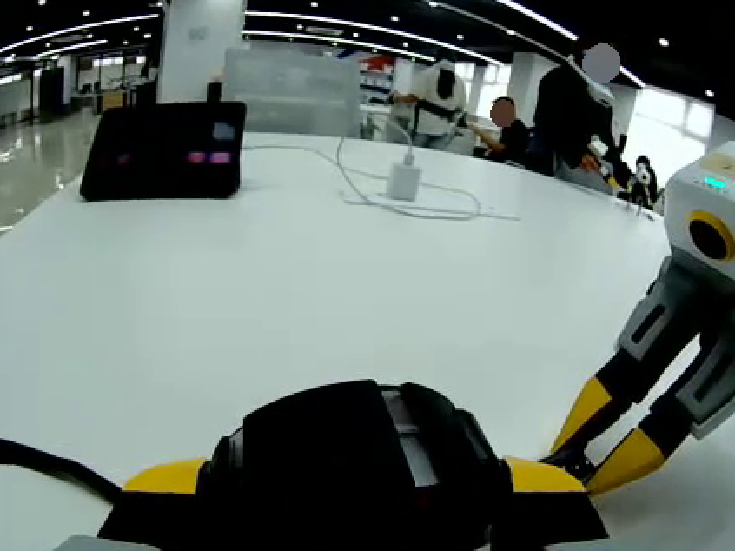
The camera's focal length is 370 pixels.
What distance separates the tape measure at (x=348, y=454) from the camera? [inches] 2.9 in.
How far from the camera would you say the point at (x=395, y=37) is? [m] 5.443 m.
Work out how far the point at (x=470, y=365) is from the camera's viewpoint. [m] 0.240 m.
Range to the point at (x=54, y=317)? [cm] 19.8 cm.
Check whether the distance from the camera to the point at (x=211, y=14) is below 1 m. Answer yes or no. No.
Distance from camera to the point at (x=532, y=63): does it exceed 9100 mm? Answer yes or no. No.
